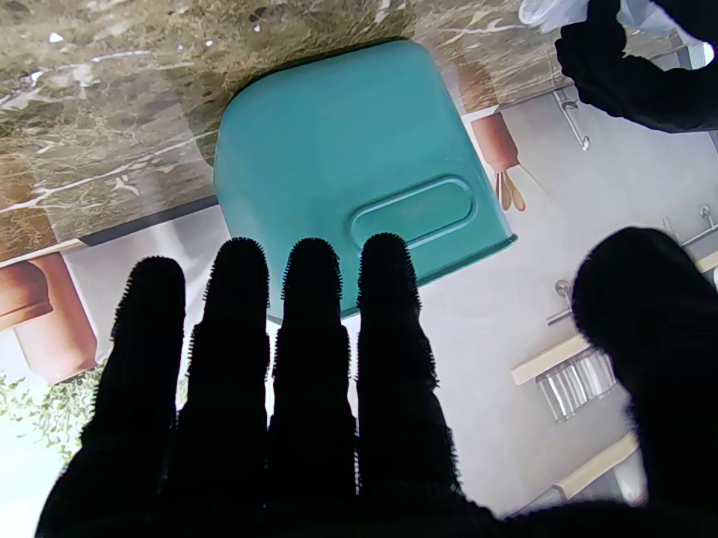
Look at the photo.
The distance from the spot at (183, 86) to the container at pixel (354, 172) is 0.102 metres.
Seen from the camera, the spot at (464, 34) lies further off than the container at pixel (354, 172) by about 0.078 metres.
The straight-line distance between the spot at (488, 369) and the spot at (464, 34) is 0.541 metres.
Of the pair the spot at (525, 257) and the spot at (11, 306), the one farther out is the spot at (525, 257).
